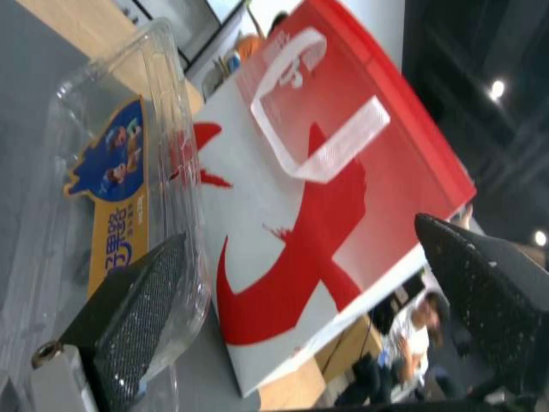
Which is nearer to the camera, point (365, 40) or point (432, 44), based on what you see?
point (365, 40)

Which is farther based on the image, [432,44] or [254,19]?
[432,44]

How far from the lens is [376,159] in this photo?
27.6 centimetres

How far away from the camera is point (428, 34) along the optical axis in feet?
11.95

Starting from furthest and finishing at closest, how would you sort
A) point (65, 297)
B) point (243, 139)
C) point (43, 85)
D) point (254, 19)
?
point (254, 19)
point (243, 139)
point (43, 85)
point (65, 297)

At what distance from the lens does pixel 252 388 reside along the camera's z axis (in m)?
0.29

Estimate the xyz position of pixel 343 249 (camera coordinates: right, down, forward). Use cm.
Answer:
(7.0, 3.1, 28.0)

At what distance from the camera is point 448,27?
3355 millimetres

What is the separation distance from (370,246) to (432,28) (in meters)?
4.20

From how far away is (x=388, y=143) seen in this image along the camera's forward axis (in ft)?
0.90

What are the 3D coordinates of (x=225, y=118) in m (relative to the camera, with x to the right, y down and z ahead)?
(-0.065, -0.091, 0.376)

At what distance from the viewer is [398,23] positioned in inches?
147.87

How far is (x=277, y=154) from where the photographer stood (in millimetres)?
271

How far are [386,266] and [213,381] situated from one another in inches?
7.37

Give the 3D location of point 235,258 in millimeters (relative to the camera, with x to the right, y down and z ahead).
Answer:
(-44, 43, 324)

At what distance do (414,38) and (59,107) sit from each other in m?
4.55

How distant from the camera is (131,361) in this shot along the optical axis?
0.244ft

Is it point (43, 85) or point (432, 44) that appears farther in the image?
point (432, 44)

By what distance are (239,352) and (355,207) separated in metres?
0.17

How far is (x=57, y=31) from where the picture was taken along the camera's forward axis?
0.33 metres

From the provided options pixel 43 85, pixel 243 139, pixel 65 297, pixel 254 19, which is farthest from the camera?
pixel 254 19

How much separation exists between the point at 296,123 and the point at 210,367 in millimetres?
214

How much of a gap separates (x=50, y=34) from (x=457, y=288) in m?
0.42
